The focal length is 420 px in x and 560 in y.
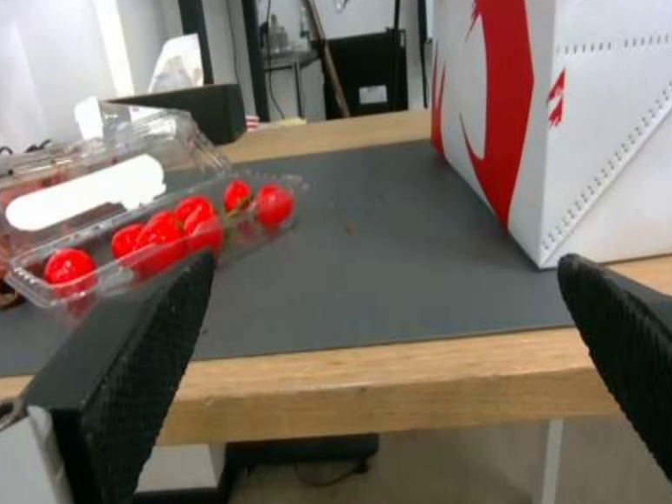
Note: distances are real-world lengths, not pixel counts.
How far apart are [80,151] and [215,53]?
0.718 m

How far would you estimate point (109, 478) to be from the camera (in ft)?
0.245

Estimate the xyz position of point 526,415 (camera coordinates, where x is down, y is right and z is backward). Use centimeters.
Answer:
(5.6, 8.7, -19.0)

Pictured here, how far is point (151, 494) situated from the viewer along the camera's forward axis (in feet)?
3.896

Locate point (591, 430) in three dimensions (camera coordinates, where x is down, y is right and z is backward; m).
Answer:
(0.382, 0.731, -1.176)

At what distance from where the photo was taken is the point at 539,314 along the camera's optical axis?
0.216m

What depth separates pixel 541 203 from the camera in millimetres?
235

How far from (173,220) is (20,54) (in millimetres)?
728

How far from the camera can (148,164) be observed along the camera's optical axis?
0.406 m

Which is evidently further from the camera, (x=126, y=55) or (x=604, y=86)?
(x=126, y=55)

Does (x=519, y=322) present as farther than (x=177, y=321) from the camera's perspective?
Yes

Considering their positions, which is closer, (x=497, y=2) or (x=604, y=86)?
(x=604, y=86)

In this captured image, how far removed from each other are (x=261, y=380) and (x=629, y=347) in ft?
0.513

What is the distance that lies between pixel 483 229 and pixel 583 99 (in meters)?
0.106

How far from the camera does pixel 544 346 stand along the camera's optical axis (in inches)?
7.75

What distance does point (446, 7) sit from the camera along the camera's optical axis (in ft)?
1.120

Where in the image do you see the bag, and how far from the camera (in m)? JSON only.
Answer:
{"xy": [607, 87], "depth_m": 0.216}

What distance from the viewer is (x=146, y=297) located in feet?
0.309
